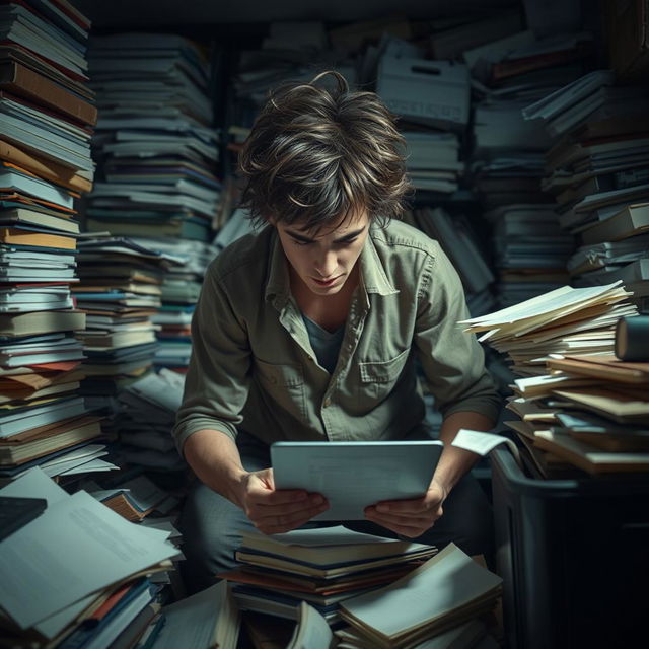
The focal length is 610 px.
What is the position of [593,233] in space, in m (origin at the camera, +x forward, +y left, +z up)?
(1.71, -0.75, 0.25)

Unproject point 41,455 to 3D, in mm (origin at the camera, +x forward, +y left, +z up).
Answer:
(1368, 632, -293)

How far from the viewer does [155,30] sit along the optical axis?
2.38 m

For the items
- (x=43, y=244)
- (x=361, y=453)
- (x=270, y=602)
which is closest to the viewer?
(x=361, y=453)

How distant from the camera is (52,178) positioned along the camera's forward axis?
1433mm

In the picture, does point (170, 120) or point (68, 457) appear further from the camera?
point (170, 120)

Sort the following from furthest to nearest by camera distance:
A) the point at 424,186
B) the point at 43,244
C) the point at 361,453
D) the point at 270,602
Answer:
the point at 424,186, the point at 43,244, the point at 270,602, the point at 361,453

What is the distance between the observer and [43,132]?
138 cm

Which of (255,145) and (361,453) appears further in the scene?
(255,145)

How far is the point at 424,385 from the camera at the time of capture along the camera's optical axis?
2115 millimetres

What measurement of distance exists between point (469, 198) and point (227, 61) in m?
1.10

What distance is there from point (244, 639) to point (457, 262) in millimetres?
1421

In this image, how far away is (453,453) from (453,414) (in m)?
0.13

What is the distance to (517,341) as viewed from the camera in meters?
1.18

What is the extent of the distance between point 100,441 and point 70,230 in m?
0.58

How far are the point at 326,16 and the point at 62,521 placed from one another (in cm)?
199

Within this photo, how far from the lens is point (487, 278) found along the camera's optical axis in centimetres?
214

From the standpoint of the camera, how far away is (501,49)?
6.93 ft

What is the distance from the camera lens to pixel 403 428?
155 centimetres

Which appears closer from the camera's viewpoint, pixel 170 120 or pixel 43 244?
pixel 43 244

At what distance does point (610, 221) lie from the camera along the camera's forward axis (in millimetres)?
1572

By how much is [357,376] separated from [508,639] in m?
0.60

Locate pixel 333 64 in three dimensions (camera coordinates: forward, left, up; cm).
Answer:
(212, -3, 90)
